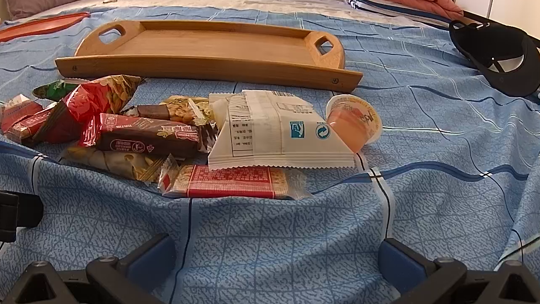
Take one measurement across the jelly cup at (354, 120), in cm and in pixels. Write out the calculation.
True size: about 4.4 cm
Opposite edges: (333, 96), (373, 141)
Apparent size = sqrt((373 - 333)^2 + (141 - 96)^2) = 60 px
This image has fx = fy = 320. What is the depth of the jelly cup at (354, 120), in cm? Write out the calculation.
Depth = focal length * true size / apparent size = 320 * 4.4 / 60 = 23.5 cm
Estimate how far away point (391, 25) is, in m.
0.907
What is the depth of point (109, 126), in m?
0.172
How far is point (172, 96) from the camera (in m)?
0.288
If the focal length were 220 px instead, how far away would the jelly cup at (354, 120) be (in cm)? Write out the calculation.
Depth = focal length * true size / apparent size = 220 * 4.4 / 60 = 16.1 cm
